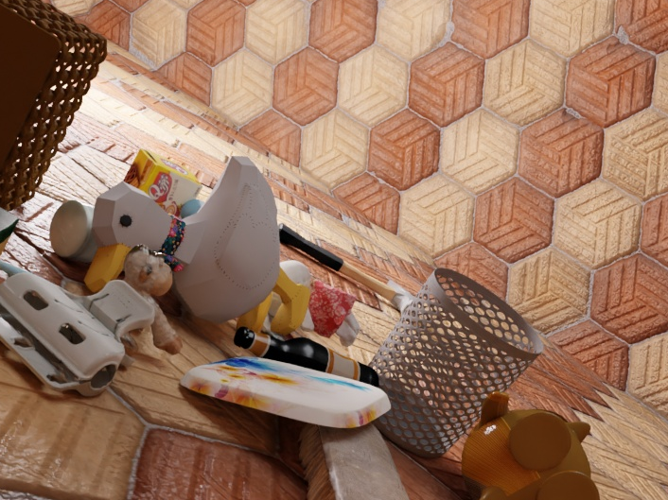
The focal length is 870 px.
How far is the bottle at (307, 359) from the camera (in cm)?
100.3
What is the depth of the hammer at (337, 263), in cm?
176.3
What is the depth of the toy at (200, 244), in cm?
98.6
